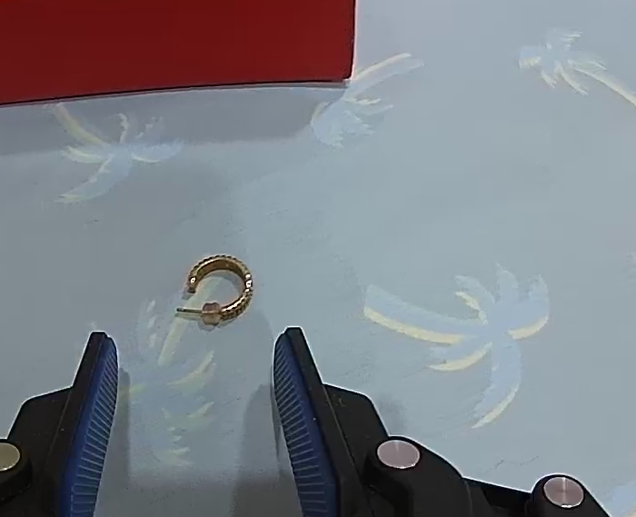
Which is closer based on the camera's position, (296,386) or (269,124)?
(296,386)

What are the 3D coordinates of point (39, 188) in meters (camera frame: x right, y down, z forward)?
(-0.089, -0.022, 0.164)

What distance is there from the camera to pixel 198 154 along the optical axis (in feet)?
0.557

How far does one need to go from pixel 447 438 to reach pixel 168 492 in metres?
0.067

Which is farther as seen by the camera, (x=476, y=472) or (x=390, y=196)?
(x=390, y=196)

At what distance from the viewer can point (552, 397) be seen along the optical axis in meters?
0.134

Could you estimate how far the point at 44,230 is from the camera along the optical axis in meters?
0.156

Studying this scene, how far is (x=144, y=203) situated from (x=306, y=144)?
2.09 inches

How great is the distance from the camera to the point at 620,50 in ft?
0.654

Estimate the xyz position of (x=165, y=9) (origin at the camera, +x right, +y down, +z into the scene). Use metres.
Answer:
(-0.043, -0.074, 0.151)

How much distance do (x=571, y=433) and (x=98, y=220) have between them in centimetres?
14.6

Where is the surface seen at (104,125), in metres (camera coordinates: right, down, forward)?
(-0.071, -0.045, 0.176)

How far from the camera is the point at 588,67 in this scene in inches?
7.59

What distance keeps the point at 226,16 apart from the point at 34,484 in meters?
0.138

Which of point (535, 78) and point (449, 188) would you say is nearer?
point (449, 188)

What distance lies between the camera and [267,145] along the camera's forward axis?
0.172m

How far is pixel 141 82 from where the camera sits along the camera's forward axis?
0.177 metres

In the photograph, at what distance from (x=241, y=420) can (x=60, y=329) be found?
0.183 ft

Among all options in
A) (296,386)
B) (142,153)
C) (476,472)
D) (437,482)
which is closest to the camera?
(437,482)

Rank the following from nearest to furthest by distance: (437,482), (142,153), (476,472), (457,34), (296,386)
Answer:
(437,482) → (296,386) → (476,472) → (142,153) → (457,34)

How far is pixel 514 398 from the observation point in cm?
13.5

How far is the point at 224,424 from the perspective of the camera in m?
0.131

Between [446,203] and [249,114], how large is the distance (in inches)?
2.72
